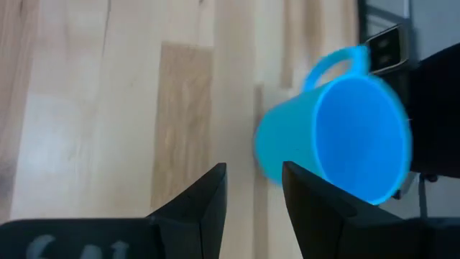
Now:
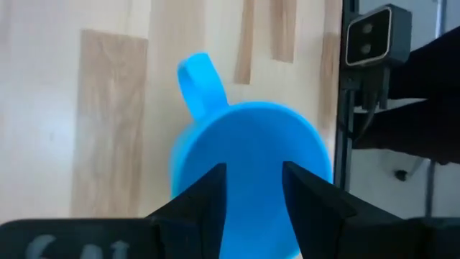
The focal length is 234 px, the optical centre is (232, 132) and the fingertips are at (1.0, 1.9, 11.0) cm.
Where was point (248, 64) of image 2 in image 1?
[290, 73]
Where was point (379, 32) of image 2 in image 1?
[393, 45]
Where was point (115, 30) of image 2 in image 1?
[188, 42]
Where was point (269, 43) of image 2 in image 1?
[305, 58]
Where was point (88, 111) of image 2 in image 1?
[165, 110]
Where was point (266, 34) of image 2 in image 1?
[302, 50]
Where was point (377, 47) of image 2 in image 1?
[394, 57]
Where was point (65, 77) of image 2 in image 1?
[148, 81]
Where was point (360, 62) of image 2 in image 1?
[380, 70]
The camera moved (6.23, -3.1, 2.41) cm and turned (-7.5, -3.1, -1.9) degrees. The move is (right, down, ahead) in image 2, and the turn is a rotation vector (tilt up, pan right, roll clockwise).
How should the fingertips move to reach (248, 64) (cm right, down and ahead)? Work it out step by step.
In image 1: (290, 73)
Lens distortion: small
With the camera's turn undone = (290, 73) rotated by (7.5, 3.1, 1.9) degrees = (309, 40)
Shift in x = 309 - 248 = 61 px
Pixels from centre = 309 - 232 = 77 px
Depth = (focal length * move right - pixels from centre * move ahead) / shift = (234 * 6.23 - 77 * 2.41) / 61 = (1457.82 - 185.57) / 61 = 1272.25 / 61 = 20.9 cm
Right of the camera = (x - centre x) * depth / focal length = (248 - 232) * 20.9 / 234 = 1.4 cm
Down from the camera = (y - centre y) * depth / focal length = (64 - 132) * 20.9 / 234 = -6.1 cm
From the fingertips = (right, down, depth) - fingertips = (1.4, -6.1, 20.9) - (1.0, 1.9, 11.0) = (0.4, -8.0, 9.9) cm
Between the fingers? no
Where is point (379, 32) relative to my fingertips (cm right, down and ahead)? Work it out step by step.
In image 1: (393, 45)
Lens distortion: small
With the camera's turn undone = (393, 45) rotated by (7.5, 3.1, 1.9) degrees = (427, 10)
Shift in x = 427 - 379 = 48 px
Pixels from centre = 427 - 232 = 195 px
Depth = (focal length * move right - pixels from centre * move ahead) / shift = (234 * 6.23 - 195 * 2.41) / 48 = (1457.82 - 469.95) / 48 = 987.87 / 48 = 20.6 cm
Right of the camera: about 13.1 cm
Down from the camera: about -8.9 cm
From the fingertips = (right, down, depth) - fingertips = (13.1, -8.9, 20.6) - (1.0, 1.9, 11.0) = (12.1, -10.8, 9.6) cm
Between the fingers? no
